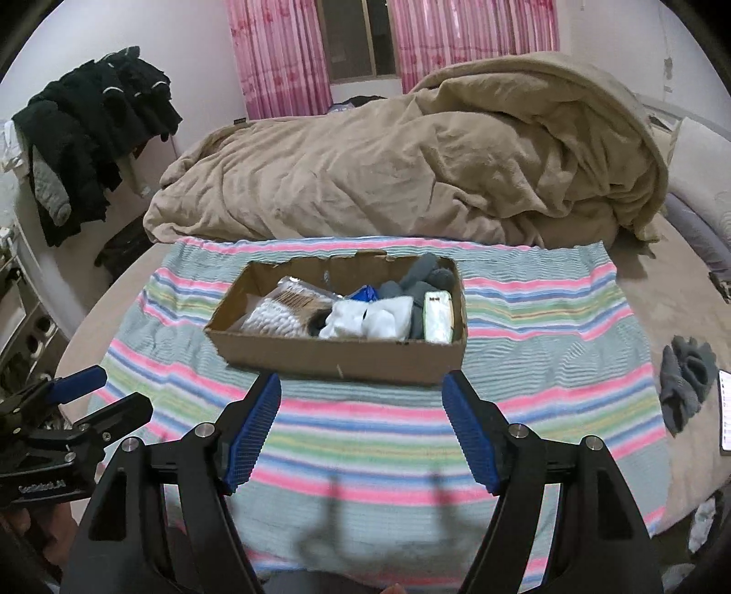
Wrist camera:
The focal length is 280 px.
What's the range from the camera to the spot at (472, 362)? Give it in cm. Approx. 26.7 cm
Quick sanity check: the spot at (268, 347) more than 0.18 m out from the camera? Yes
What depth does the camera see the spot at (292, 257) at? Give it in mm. Approx. 435 mm
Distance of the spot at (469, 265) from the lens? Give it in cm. Approx. 36.7 cm
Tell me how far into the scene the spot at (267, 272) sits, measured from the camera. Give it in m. Approx. 0.348 m
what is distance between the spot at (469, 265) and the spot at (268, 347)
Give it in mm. Approx. 278 mm
